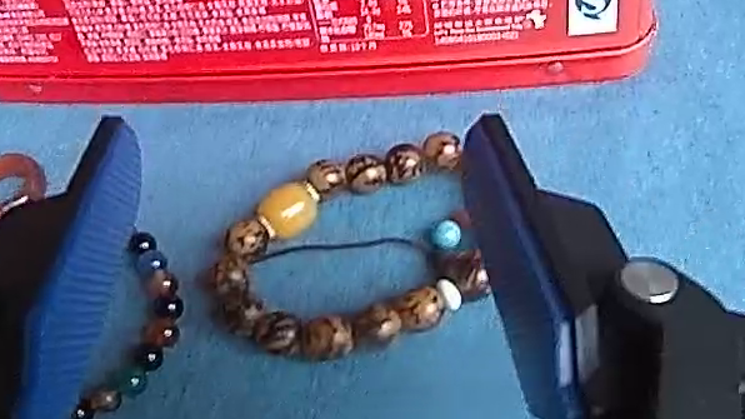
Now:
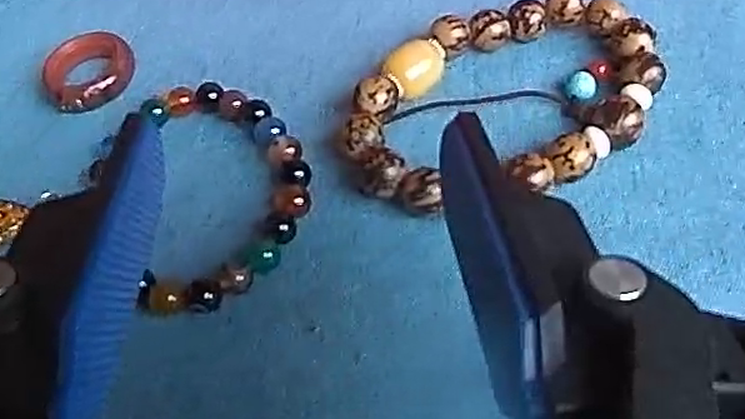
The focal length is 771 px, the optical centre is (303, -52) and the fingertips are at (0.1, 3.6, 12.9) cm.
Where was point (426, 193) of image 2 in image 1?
[277, 337]
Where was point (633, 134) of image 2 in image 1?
[484, 290]
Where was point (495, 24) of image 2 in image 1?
[370, 169]
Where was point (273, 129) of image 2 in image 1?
[154, 261]
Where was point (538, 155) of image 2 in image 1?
[384, 307]
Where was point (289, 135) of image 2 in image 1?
[167, 269]
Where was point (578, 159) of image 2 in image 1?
[424, 313]
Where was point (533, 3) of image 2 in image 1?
[409, 148]
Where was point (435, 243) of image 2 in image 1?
[284, 377]
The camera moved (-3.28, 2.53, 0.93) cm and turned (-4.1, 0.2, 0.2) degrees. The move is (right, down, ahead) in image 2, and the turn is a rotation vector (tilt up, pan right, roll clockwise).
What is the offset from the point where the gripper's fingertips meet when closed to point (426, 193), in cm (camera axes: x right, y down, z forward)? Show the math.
Same point in image 1: (277, 337)
Lens distortion: significant, but it mostly cancels in the depth
Without the rotation = (277, 337) rotated by (4.1, -0.2, -0.2) degrees = (276, 270)
Shift in x = 276 - 426 = -150 px
Pixels from centre = 276 - 303 = -27 px
Depth = (focal length * move right - pixels from centre * move ahead) / shift = (771 * (-3.28) - (-27) * 0.93) / (-150) = (-2528.88 - (-25.11)) / (-150) = -2503.77 / (-150) = 16.7 cm
Right of the camera ~ 2.8 cm
Down from the camera ~ 5.6 cm
Offset = (right, down, depth) - fingertips = (2.8, 5.6, 16.7) - (0.1, 3.6, 12.9) = (2.7, 2.0, 3.8) cm
Would the fingertips close on that exact spot? no
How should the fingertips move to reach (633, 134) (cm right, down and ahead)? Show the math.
Same point in image 1: (484, 290)
Lens distortion: too large to triangulate
Depth by eye ~ 16.0 cm
Right of the camera ~ 7.5 cm
Down from the camera ~ 4.2 cm
Offset = (right, down, depth) - fingertips = (7.5, 4.2, 16.0) - (0.1, 3.6, 12.9) = (7.4, 0.6, 3.1) cm
Would the fingertips close on that exact spot? no
